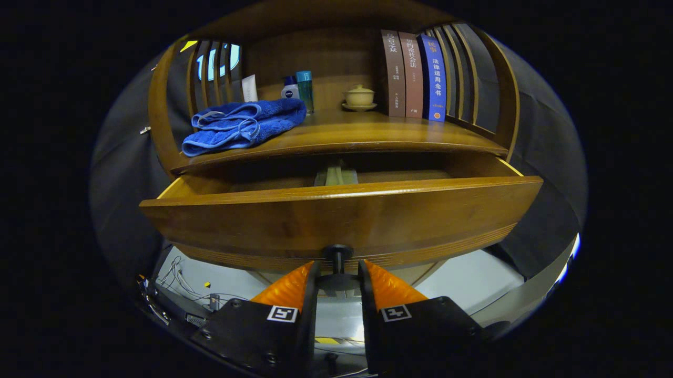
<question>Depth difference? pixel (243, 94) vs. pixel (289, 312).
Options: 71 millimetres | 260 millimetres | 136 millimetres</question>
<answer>260 millimetres</answer>
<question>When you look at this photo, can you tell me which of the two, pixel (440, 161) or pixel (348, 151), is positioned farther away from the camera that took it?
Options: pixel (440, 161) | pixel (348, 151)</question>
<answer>pixel (440, 161)</answer>
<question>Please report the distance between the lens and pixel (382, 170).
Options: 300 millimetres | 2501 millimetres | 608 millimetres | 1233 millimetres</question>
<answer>300 millimetres</answer>
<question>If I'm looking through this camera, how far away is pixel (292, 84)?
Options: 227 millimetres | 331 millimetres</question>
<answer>331 millimetres</answer>
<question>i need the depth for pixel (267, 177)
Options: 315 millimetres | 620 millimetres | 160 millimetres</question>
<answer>315 millimetres</answer>
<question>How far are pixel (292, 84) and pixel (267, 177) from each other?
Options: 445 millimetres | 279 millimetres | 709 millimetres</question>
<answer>279 millimetres</answer>
